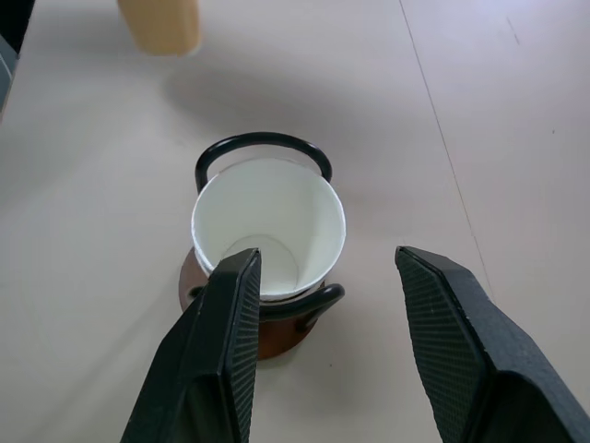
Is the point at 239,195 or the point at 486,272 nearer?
the point at 239,195

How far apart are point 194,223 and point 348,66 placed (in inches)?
10.87

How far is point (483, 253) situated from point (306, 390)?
0.186 m

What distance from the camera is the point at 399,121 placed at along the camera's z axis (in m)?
0.351

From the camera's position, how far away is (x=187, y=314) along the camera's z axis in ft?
0.231

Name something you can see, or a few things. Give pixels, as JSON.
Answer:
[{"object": "wire cup holder", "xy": [263, 334]}]

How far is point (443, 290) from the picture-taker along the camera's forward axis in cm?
7.4

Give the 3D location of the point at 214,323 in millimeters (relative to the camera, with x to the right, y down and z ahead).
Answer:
(-14, 19, 67)

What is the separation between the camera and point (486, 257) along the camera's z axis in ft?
0.982

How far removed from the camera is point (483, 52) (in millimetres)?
423

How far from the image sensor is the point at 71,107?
29.8 centimetres

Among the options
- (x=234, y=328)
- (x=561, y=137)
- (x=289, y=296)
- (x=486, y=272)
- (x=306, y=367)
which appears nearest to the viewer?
(x=234, y=328)

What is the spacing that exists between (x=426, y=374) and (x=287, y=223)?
6.18 inches

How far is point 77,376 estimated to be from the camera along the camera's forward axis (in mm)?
215

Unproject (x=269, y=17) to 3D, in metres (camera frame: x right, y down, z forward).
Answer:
(-0.021, -0.215, 0.381)

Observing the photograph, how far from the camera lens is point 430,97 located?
0.374 m

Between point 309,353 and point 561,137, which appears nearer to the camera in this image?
point 309,353

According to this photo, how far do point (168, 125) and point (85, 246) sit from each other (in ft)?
0.388
